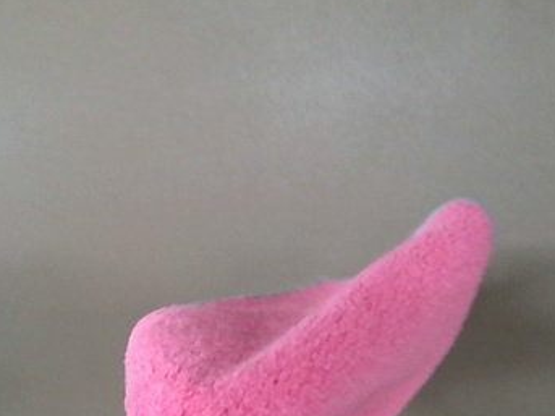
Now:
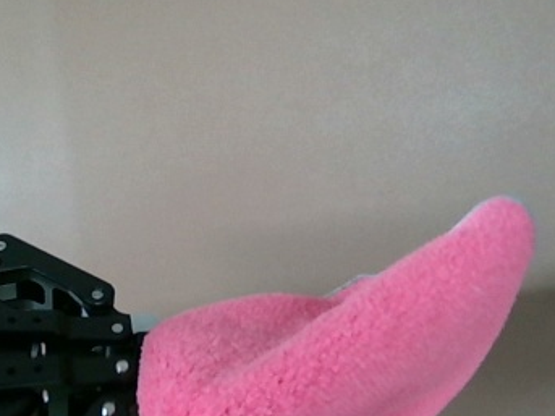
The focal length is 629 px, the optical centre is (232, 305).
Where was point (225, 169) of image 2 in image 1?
[86, 135]
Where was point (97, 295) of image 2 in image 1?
moved
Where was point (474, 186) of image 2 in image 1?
[343, 171]
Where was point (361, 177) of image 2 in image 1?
[228, 153]
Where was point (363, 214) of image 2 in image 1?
[229, 194]
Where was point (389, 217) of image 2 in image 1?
[255, 199]
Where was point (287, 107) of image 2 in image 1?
[153, 71]
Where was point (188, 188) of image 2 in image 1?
[46, 154]
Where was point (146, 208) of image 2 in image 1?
[0, 173]
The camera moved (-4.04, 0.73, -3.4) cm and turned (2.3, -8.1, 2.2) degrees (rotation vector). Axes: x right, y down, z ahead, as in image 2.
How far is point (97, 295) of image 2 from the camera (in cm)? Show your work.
Match in image 1: it moved, so can't triangulate
Estimated depth ~ 24.6 cm
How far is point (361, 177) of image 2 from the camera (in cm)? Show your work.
Match in image 1: (228, 153)
Lens distortion: small
Corrected for the turn = (228, 153) rotated by (-2.3, 8.1, -2.2) degrees = (312, 177)
Disparity in x = 312 - 361 = -49 px
Pixels from centre = 312 - 232 = 80 px
Depth = (focal length * move right - pixels from centre * move ahead) / disparity = (629 * (-4.04) - 80 * (-3.4)) / (-49) = (-2541.16 - (-272)) / (-49) = -2269.16 / (-49) = 46.3 cm
